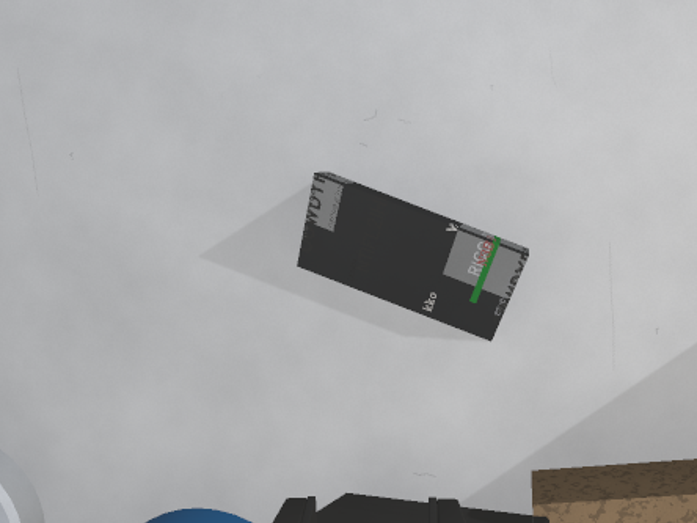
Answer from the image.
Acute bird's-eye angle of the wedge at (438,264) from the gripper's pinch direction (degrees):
20 degrees
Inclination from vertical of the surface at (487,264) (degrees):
59 degrees
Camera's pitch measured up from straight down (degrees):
13 degrees
